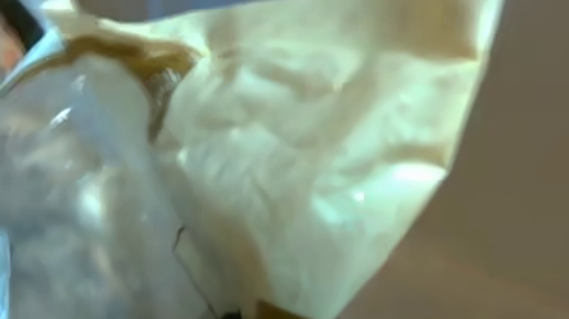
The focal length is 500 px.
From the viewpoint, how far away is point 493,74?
0.369 m

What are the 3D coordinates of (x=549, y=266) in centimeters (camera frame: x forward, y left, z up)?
(55.5, -29.9, -12.1)

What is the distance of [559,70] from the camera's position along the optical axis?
353 mm

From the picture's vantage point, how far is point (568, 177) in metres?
0.439

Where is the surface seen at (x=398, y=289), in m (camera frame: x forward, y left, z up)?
(0.497, -0.114, -0.130)

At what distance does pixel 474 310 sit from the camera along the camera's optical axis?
1.673 feet

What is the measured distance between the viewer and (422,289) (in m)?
0.505

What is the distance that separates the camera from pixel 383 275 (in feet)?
1.639

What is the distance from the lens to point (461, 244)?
0.549 m

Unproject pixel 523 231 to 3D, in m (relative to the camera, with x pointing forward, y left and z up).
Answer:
(0.517, -0.251, -0.075)

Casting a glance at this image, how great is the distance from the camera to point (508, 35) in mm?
340

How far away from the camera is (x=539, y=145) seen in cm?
41.7
